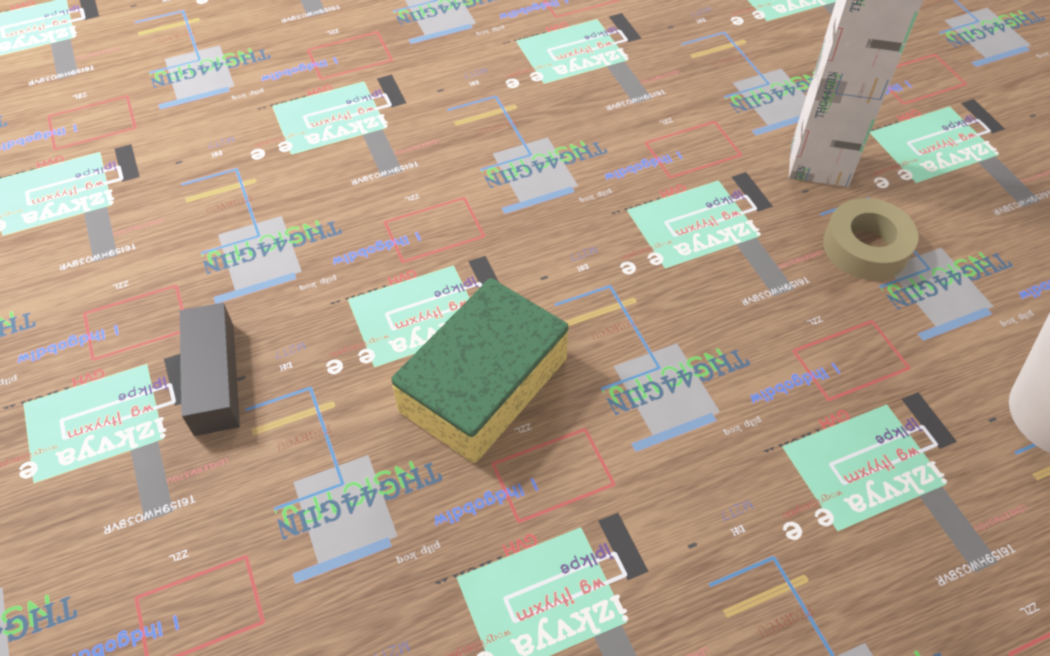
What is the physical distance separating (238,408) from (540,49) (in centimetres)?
40.4

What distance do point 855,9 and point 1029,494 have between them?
313mm

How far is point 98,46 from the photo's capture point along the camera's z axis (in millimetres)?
796

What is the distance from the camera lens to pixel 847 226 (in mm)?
650

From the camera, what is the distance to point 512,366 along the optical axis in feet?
1.836

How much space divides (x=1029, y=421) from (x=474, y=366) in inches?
13.31

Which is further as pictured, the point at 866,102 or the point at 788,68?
the point at 788,68

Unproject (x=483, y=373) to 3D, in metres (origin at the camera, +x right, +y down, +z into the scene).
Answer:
(-0.025, 0.027, 0.557)

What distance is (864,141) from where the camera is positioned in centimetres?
66.1

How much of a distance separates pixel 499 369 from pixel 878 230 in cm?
30.6

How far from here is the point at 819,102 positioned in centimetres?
64.2

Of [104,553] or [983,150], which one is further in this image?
[983,150]

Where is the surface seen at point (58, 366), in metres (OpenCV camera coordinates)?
(-0.303, 0.025, 0.606)

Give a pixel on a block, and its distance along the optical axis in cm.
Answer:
[208,370], 57.4 cm

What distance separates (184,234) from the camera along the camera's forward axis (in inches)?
26.45

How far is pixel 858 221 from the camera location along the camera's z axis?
66.5 centimetres

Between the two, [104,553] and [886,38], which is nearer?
[104,553]

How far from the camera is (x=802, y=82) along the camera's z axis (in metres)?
0.768
